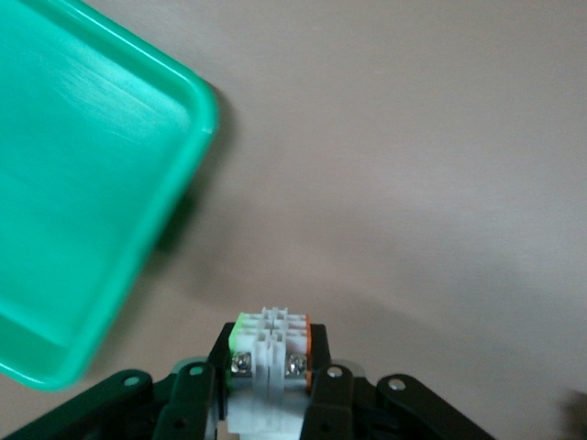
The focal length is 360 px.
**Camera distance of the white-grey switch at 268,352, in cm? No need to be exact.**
13 centimeters.

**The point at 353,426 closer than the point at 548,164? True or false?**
True.

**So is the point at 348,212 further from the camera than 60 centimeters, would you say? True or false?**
False.

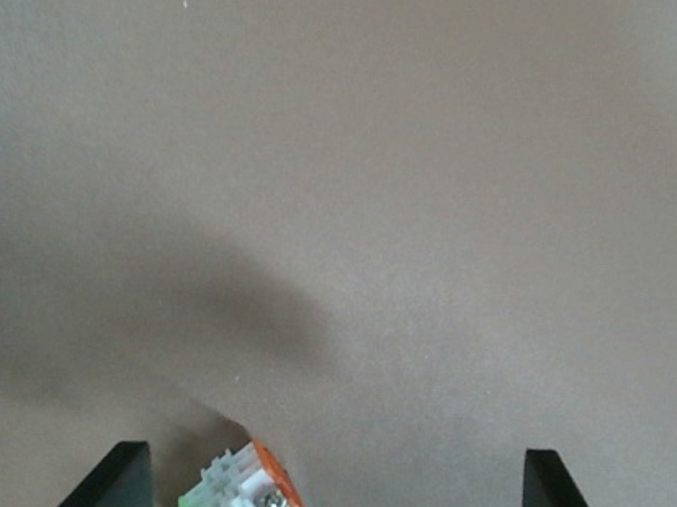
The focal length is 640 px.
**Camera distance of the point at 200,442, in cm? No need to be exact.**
20 centimeters.

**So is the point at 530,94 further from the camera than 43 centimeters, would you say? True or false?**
False.

